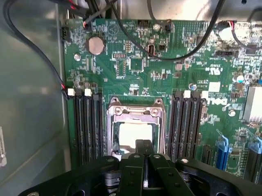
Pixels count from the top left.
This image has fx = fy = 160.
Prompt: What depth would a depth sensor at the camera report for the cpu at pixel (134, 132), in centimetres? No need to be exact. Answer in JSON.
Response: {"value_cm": 21}

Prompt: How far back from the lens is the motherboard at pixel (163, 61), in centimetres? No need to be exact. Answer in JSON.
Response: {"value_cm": 19}

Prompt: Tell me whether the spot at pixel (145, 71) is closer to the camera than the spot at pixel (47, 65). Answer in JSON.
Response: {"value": false}

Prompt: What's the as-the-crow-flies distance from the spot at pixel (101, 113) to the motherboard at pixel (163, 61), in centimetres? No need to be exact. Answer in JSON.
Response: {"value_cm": 10}

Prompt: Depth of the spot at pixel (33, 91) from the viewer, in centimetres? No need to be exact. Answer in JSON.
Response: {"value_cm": 15}

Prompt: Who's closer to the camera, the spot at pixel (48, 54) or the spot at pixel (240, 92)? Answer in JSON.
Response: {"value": "spot at pixel (48, 54)"}

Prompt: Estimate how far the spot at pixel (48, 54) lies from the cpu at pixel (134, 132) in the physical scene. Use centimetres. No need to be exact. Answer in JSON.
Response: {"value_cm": 13}

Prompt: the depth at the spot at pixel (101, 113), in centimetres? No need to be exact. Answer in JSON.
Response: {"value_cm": 21}

